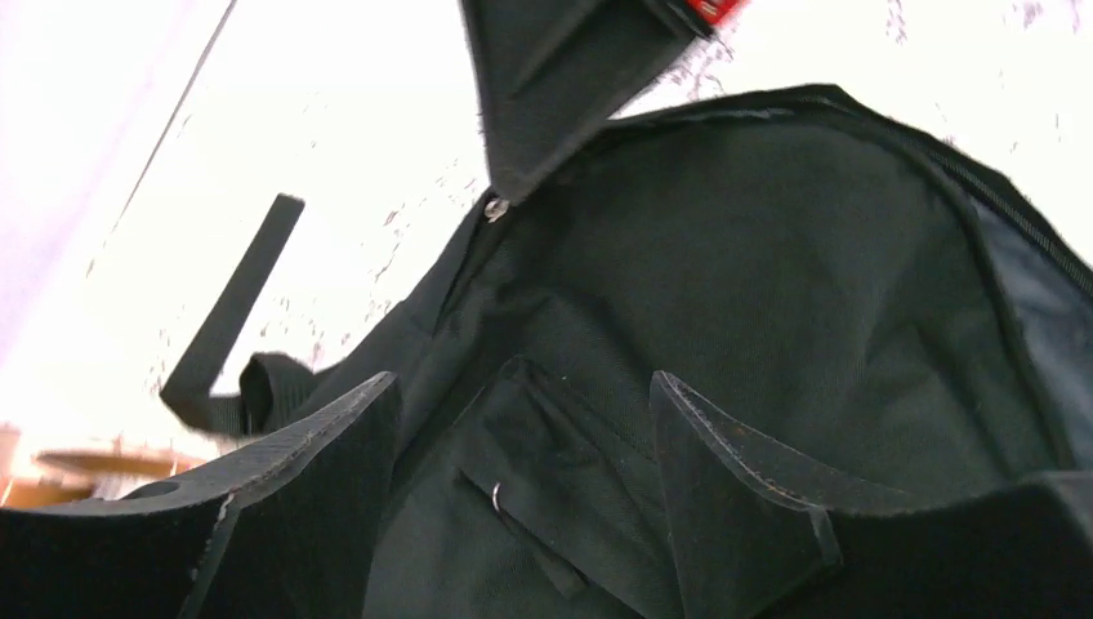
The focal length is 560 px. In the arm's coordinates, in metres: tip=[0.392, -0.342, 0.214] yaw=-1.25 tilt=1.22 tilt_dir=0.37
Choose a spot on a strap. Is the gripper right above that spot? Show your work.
Strap: at (233, 310)
Going straight down, the gripper lands at: (585, 457)
Offset right in the image ~ -0.240 m
Offset up in the image ~ 0.103 m
Image right, in the arm's axes = (cos(yaw), sin(yaw)) = (cos(-1.25), sin(-1.25)) = (0.315, -0.949)
Image up, in the arm's axes = (-sin(yaw), cos(yaw)) = (0.949, 0.315)
Move = offset right * image right + offset up * image up = -0.240 * (0.315, -0.949) + 0.103 * (0.949, 0.315) = (0.022, 0.260) m
Target = tip + move = (0.392, -0.342) + (0.022, 0.260) = (0.414, -0.082) m
Length of the move = sqrt(0.022**2 + 0.260**2) = 0.261 m
Lined up (within 0.02 m)? 0.261 >= 0.02, so no
